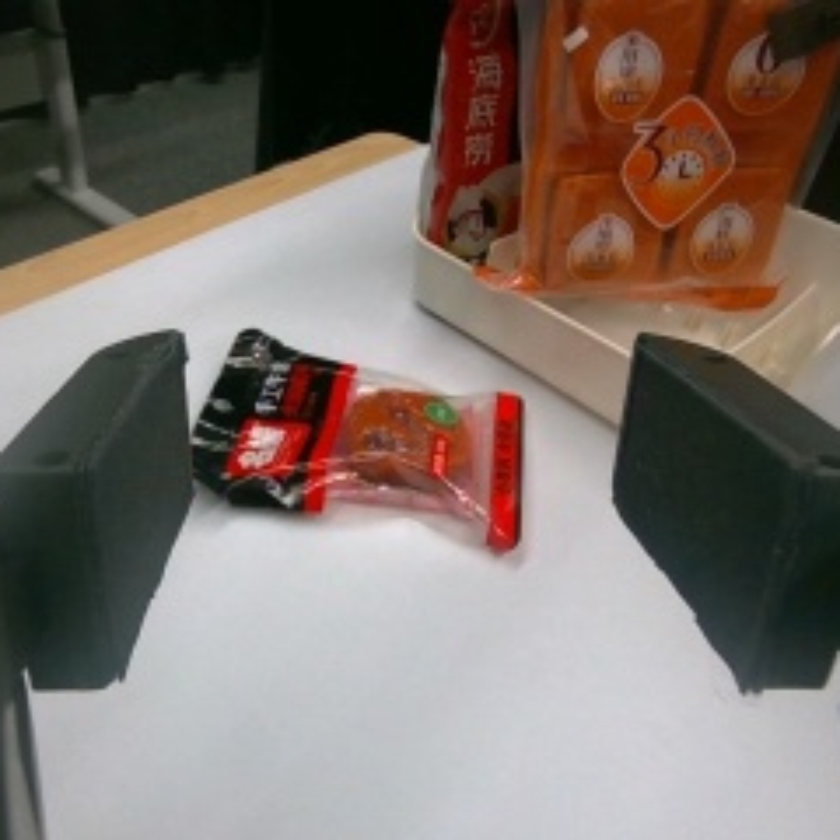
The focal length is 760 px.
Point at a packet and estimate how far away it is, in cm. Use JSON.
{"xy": [316, 432], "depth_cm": 36.0}
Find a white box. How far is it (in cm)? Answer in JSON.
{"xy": [565, 337], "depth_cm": 39.1}
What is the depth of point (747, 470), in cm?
8.1
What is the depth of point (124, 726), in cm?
26.3
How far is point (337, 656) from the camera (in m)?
0.29
